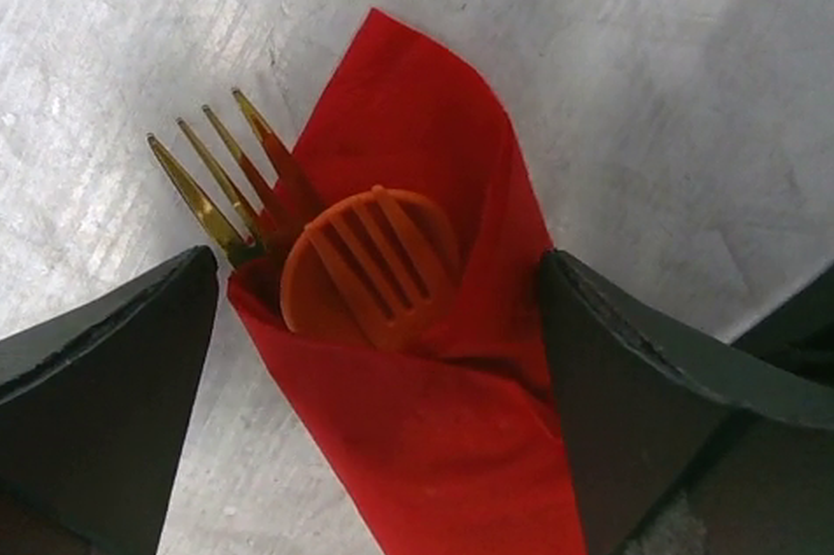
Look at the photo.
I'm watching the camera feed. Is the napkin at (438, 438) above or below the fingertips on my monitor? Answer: below
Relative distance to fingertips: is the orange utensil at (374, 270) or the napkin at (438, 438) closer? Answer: the orange utensil
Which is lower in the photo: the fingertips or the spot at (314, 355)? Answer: the spot at (314, 355)
